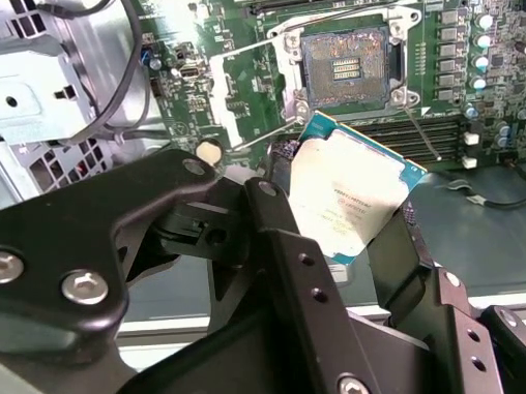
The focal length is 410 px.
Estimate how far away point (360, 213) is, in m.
0.149
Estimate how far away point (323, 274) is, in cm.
8.6
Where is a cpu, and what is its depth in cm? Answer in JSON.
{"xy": [347, 195], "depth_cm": 14.5}
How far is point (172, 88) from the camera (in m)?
0.302
